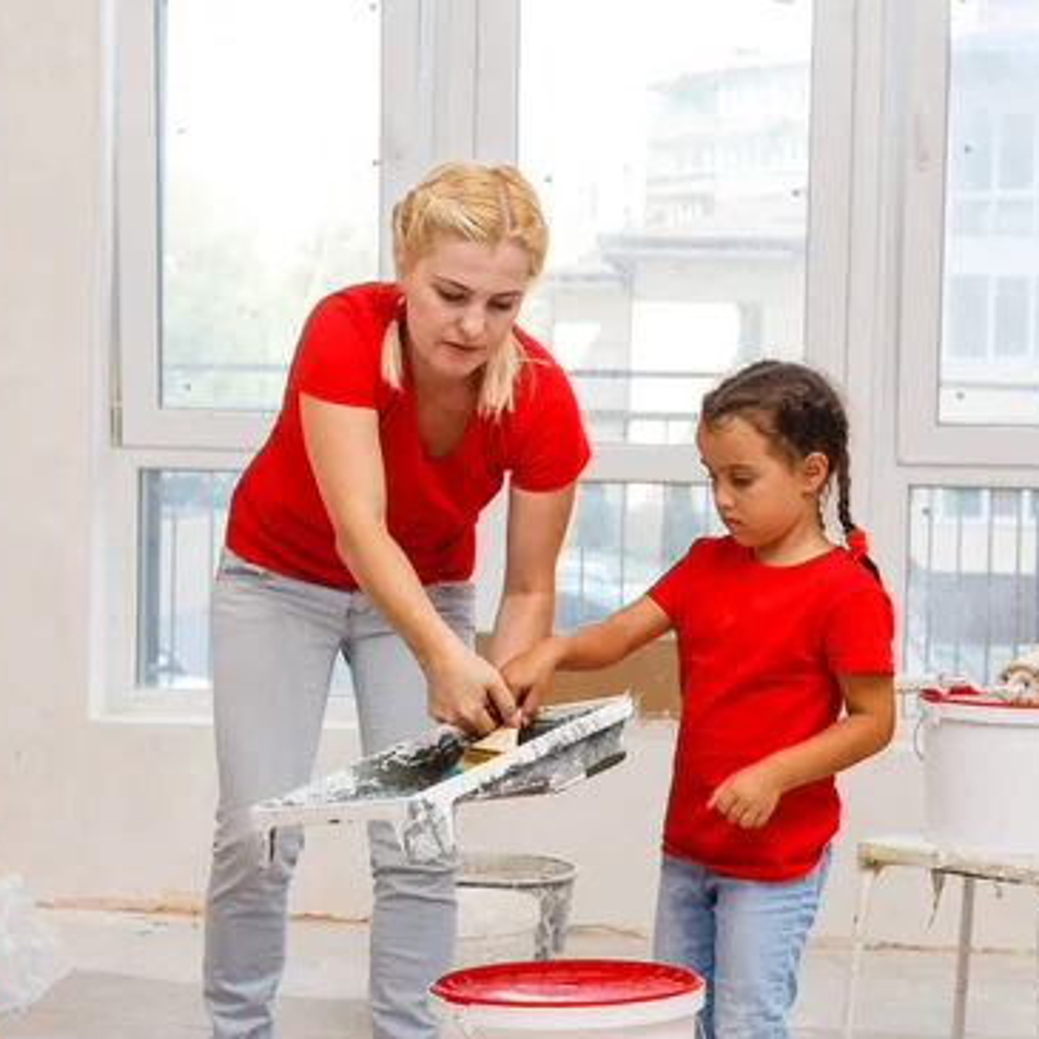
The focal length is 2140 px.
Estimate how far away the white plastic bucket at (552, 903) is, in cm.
337.1
